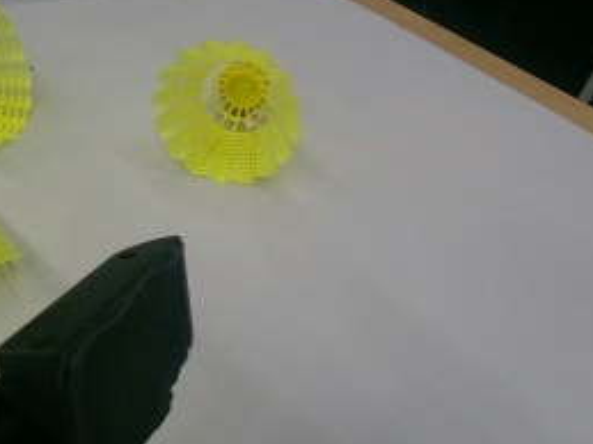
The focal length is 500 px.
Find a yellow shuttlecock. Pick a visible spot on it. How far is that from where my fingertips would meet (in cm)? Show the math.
Where the fingertips would meet: at (400, 253), depth: about 11.2 cm
Yellow shuttlecock: at (225, 104), depth: about 23.2 cm
Ahead = object depth - fingertip depth = 23.2 - 11.2 = 12.0 cm
Right of the fingertips: about -7.2 cm
Down from the fingertips: about -6.3 cm
Total distance = sqrt(ahead^2 + right^2 + down^2) = sqrt(12.0^2 + (-7.2)^2 + (-6.3)^2) = 15.3 cm
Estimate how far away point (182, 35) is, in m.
0.32
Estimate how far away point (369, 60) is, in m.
0.36
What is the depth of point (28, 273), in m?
0.18
